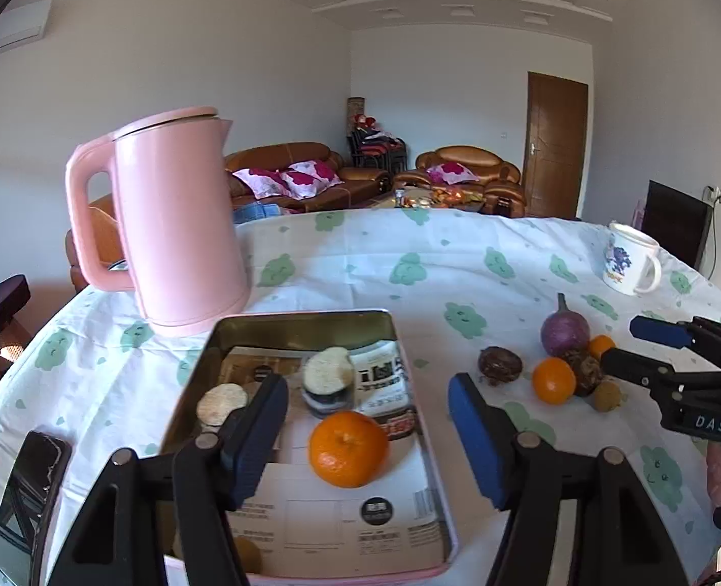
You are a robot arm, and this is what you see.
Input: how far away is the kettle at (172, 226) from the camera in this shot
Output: Around 25.6 cm
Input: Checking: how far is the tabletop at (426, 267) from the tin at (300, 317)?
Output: Around 21.8 cm
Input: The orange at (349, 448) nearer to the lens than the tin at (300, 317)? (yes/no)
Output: Yes
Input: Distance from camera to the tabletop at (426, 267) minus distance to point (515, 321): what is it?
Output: Around 9.9 cm
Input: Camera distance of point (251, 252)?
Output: Around 41.8 cm
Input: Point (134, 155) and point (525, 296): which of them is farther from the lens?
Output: Point (525, 296)
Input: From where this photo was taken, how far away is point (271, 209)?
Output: Around 154.0 cm
